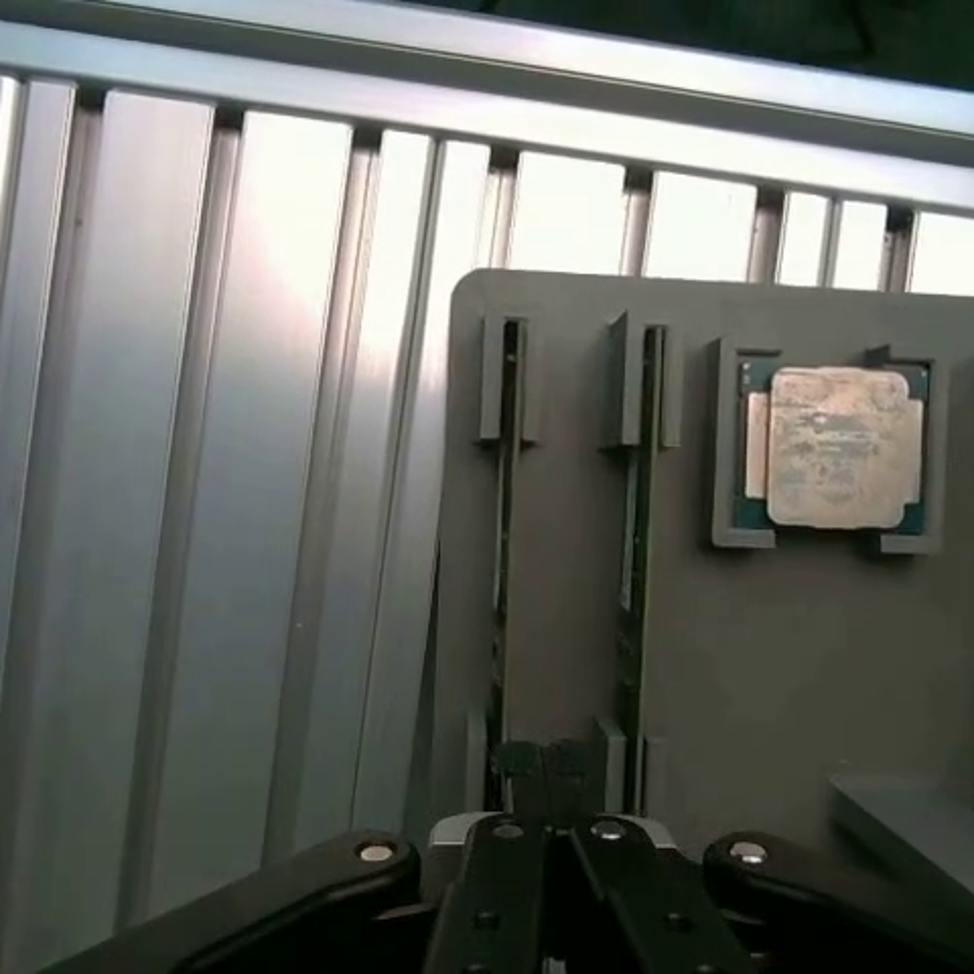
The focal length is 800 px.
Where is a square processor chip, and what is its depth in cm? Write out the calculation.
Pixel: (837, 447)
Endpoints: (844, 368), (844, 528)
Apparent size = 528 - 368 = 160 px
Actual size ≈ 4.3 cm
Depth = focal length × actual size / apparent size = 800 × 4.3 / 160 = 21.5 cm
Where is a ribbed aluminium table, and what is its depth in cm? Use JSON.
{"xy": [147, 508], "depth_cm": 22.7}
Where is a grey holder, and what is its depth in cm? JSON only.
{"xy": [755, 670], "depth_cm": 22.7}
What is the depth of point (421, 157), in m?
0.229
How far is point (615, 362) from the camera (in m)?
0.216
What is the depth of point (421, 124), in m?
0.228
